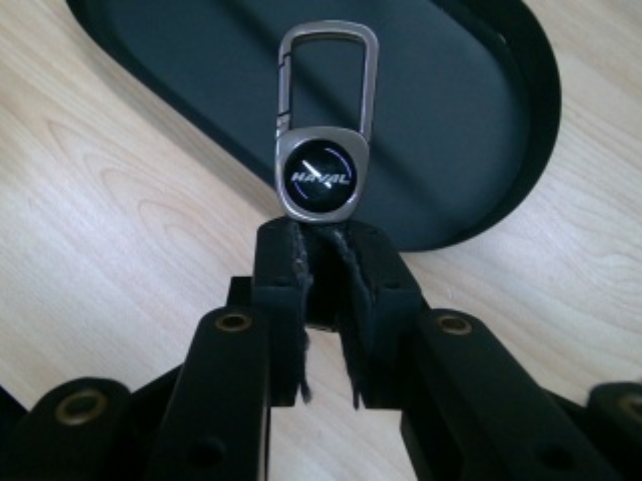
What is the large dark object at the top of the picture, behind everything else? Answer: It is a dark, shallow tray with a rounded end and a raised rim.
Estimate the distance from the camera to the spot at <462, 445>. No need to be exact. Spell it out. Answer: six centimetres
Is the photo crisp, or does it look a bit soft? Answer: It looks a bit soft and grainy, though the main shapes are still easy to make out.
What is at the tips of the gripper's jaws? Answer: A metal carabiner keychain
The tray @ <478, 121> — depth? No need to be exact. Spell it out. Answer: twenty-six centimetres
